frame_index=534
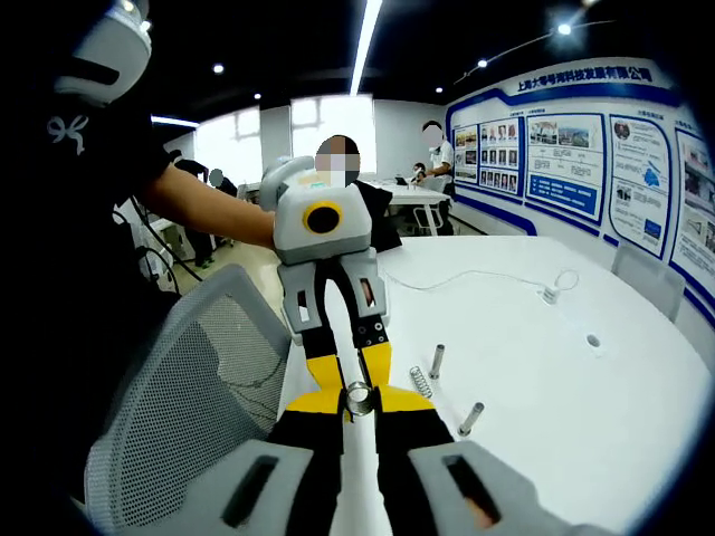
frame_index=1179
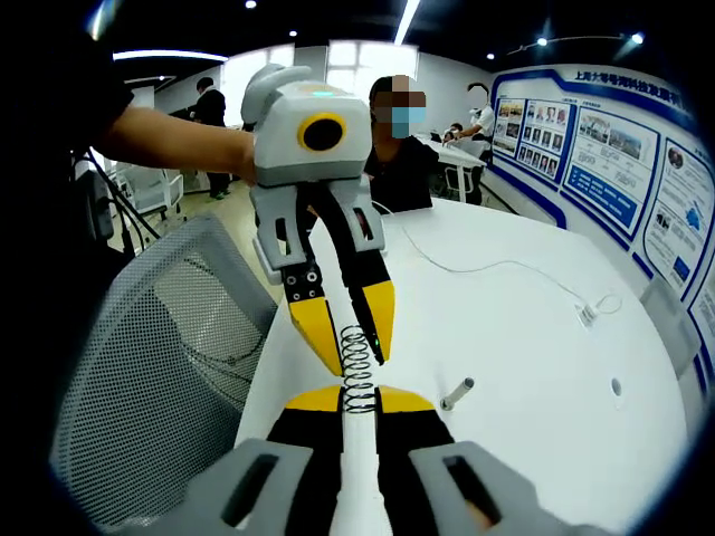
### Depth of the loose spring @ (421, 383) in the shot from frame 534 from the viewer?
~0.29 metres

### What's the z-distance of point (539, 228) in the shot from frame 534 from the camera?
~2.18 metres

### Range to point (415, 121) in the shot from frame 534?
~4.06 metres

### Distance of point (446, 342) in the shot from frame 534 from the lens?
~0.37 metres

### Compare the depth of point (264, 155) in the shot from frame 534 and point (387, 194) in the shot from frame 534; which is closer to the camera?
Point (387, 194) in the shot from frame 534

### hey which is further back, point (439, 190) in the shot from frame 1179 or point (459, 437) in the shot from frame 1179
Point (439, 190) in the shot from frame 1179

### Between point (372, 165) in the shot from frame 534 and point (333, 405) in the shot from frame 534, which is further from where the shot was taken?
Point (372, 165) in the shot from frame 534

